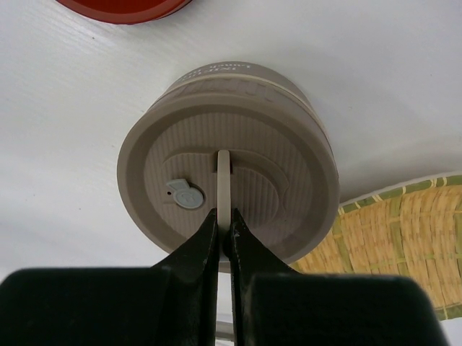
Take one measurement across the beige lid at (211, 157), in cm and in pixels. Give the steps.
True size ≈ 10.3 cm
Opposite edges: (121, 149), (335, 169)
Apparent size = √((335 − 121)² + (169 − 149)²) = 215 px
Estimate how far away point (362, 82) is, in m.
0.17
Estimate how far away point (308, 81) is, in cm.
17.4
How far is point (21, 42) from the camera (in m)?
0.17
